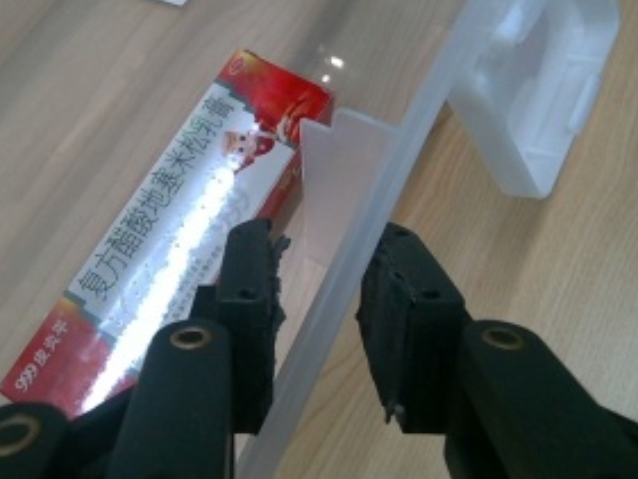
**Question:** Camera distance of the spot at pixel (282, 44)?
**Answer:** Around 21.1 centimetres.

**Question:** what depth is the spot at pixel (246, 393) at
**Answer:** Around 7.8 centimetres.

**Question:** Distance of the spot at pixel (414, 398) from the lens?
**Answer:** Around 8.0 centimetres.

